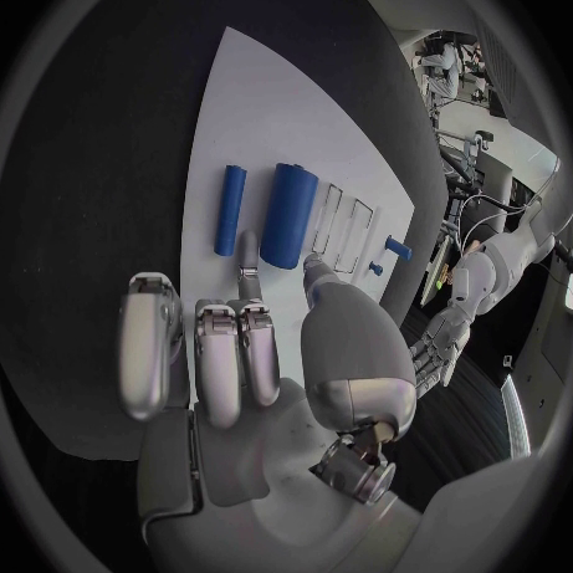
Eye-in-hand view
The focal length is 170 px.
(1) Report the depth difference of the spot at pixel 356,112 with respect to the spot at pixel 270,129. Measure in cm. Answer in JSON.
Solution: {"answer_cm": 3.0}
(2) Tell me if the spot at pixel 315,246 is farther away than the thick blue cylinder seen at 287,214. Answer in JSON.
Solution: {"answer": true}
(3) Which is nearest the camera out of the spot at pixel 373,224 and the spot at pixel 249,270? Answer in JSON.
Solution: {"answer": "spot at pixel 249,270"}
(4) Find the distance between the spot at pixel 387,275 and the camera. Measure in cm. Answer in JSON.
Solution: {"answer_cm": 31.2}
(5) Calculate the distance from the thick blue cylinder seen at 287,214 to the spot at pixel 315,246. Measure in cm. Answer in JSON.
Solution: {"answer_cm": 5.7}
(6) If I'm looking through this camera, how far away is the spot at pixel 245,244 in cm? Answer in JSON.
Solution: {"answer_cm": 12.6}
